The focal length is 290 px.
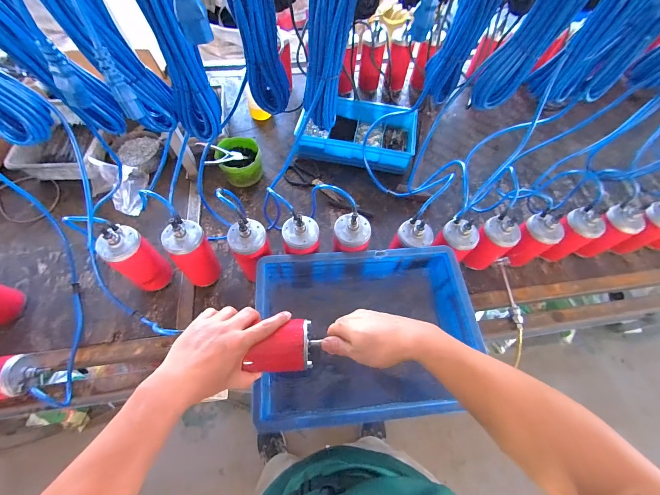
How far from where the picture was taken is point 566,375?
117.8 centimetres

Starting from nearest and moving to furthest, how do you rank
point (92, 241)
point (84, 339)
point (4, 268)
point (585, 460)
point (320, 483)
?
1. point (585, 460)
2. point (320, 483)
3. point (92, 241)
4. point (84, 339)
5. point (4, 268)

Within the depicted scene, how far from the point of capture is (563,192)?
0.84 m

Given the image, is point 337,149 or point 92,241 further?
point 337,149

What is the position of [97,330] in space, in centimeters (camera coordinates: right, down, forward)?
(-50.0, 17.9, 61.8)

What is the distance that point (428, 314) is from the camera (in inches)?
24.30

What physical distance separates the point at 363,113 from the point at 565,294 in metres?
0.74

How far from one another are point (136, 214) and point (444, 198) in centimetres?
82.8

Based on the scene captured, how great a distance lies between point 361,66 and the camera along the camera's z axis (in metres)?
0.95

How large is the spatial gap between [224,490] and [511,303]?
48.12 inches

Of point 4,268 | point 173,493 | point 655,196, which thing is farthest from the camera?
point 173,493

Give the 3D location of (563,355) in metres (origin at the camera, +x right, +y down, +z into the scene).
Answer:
(0.955, 0.441, 1.175)

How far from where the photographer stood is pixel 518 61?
1.436 feet

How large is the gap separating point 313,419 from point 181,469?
1.05 metres

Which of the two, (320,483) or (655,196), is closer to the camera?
(320,483)

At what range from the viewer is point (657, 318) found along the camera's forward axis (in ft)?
4.59

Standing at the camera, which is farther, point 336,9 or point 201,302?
point 201,302

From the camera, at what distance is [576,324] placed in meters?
1.32

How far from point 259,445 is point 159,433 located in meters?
1.02

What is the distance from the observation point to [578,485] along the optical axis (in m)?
0.27

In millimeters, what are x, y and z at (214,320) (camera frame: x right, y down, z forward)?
(-166, 104, 412)

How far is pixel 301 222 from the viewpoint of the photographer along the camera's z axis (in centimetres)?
55.3

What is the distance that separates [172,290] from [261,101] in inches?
18.35
